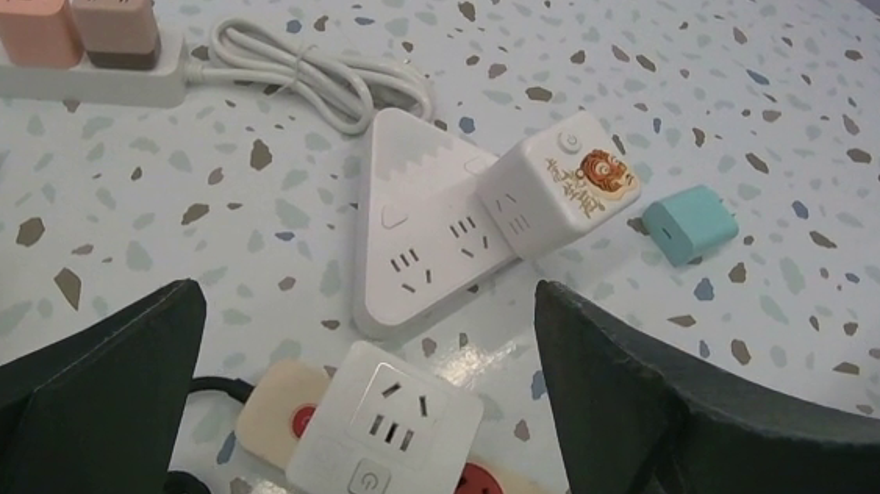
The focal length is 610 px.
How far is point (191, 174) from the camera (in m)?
0.386
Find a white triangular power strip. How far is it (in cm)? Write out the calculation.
Position in the image: (430, 241)
Endpoints: (359, 222), (498, 229)
Size in the image = √((498 - 359)² + (229 - 222)²) = 139 px
Real size ≈ 8.1 cm
Distance = focal length × real size / size in the image = 610 × 8.1 / 139 = 35.5 cm
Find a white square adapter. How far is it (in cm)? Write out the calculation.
Position in the image: (382, 452)
Endpoints: (315, 413), (457, 482)
Size in the image = √((457 - 315)² + (482 - 413)²) = 158 px
Real size ≈ 7.3 cm
Distance = focal length × real size / size in the image = 610 × 7.3 / 158 = 28.2 cm
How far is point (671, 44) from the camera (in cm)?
53.3
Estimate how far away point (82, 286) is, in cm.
33.5
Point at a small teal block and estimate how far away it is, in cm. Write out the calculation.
Position in the image: (688, 222)
Endpoints: (655, 241), (720, 205)
Size in the image = √((720 - 655)² + (241 - 205)²) = 74 px
Real size ≈ 4.8 cm
Distance = focal length × real size / size in the image = 610 × 4.8 / 74 = 39.6 cm
